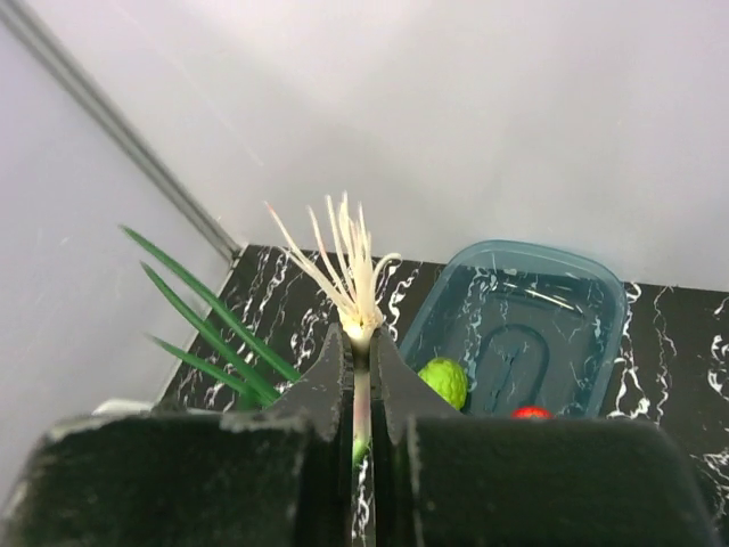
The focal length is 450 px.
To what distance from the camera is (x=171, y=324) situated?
2.894 feet

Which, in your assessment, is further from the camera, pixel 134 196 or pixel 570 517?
pixel 134 196

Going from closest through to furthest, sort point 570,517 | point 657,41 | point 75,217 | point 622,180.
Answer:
1. point 570,517
2. point 657,41
3. point 622,180
4. point 75,217

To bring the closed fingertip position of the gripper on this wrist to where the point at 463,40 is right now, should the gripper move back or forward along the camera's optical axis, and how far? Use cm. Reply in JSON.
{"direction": "forward", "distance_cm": 27.9}

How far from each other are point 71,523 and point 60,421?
2.819ft

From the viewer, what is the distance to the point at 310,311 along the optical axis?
31.85 inches

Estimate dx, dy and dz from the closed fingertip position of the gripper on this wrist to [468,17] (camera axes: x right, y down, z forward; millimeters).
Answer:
(94, -260, 258)

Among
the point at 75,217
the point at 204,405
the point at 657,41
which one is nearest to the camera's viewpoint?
the point at 657,41

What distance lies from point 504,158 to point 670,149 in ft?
0.56

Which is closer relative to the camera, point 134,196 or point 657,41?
point 657,41

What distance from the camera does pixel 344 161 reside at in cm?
63.6

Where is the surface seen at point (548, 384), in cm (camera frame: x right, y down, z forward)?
(24.5, 14.5, 60.7)

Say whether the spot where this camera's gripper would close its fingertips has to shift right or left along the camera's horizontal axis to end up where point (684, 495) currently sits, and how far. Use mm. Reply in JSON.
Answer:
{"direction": "right", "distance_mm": 24}

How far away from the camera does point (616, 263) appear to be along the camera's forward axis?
2.078 feet

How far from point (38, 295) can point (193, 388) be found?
0.28m

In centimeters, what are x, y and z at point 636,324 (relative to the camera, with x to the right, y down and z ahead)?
(37.3, 6.4, 61.7)

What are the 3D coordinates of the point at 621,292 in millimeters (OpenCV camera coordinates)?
(337, 19, 592)

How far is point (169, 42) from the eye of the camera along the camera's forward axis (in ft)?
1.80

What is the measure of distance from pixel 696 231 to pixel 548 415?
29.1cm

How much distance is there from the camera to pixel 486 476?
3.2 cm

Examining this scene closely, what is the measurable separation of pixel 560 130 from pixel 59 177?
2.296 ft

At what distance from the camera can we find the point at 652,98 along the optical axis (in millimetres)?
417

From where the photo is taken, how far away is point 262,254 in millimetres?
933

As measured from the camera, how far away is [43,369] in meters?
0.68

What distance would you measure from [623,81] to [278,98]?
39.1 cm

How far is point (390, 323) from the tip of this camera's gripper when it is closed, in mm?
598

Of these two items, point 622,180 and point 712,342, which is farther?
point 712,342
